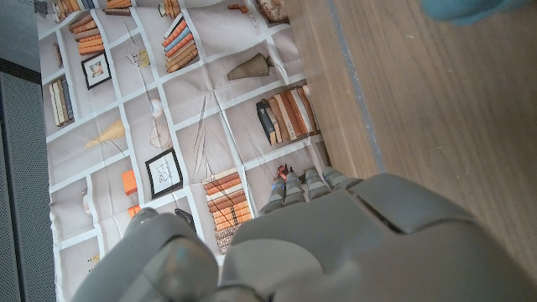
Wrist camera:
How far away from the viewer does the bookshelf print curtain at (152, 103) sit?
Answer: about 56.7 centimeters
